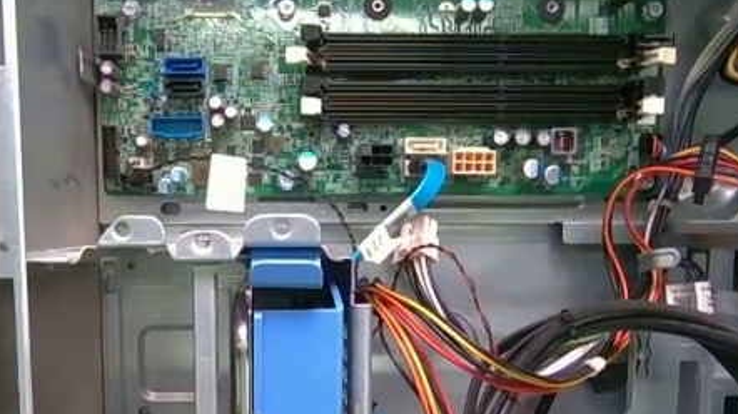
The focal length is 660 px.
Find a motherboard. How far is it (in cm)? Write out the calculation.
Location: (338, 35)
Endpoints: (97, 41), (665, 41)
Span in pixels = 665 − 97 = 568 px
Physical span ≈ 23.7 cm
Distance from the camera = focal length × physical span ÷ span in pixels = 660 × 23.7 ÷ 568 = 27.5 cm
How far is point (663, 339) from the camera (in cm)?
25.7
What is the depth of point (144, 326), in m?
0.312
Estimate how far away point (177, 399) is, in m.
0.316
